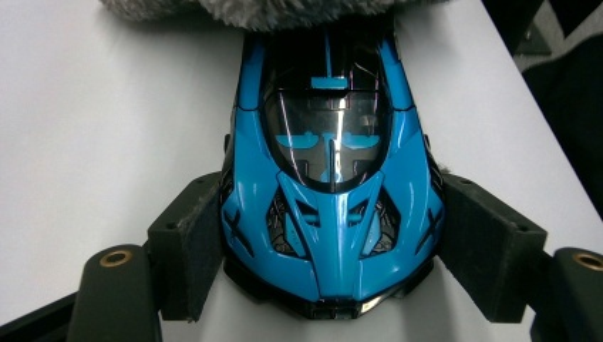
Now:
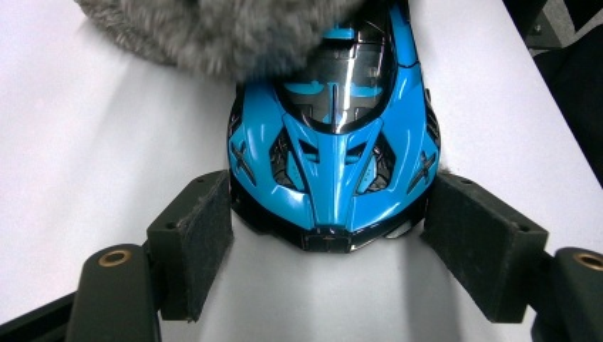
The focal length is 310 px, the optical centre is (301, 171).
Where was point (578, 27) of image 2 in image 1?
[566, 33]
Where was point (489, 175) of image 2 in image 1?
hidden
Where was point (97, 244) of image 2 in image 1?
hidden
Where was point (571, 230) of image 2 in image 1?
hidden
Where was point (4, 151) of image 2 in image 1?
out of view
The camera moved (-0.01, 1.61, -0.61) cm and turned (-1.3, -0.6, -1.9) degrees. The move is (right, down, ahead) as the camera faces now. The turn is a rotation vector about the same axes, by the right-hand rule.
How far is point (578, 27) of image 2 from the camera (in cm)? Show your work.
Same point in image 1: (566, 33)
Lens distortion: small
With the camera's turn undone = (566, 33) rotated by (1.3, 0.6, 1.9) degrees = (579, 32)
Shift in y = 32 - 27 = 5 px, too small to triangulate
Estimated depth ≈ 93.1 cm
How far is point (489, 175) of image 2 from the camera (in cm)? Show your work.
Same point in image 1: hidden, so can't triangulate
Estimated depth ≈ 11.6 cm
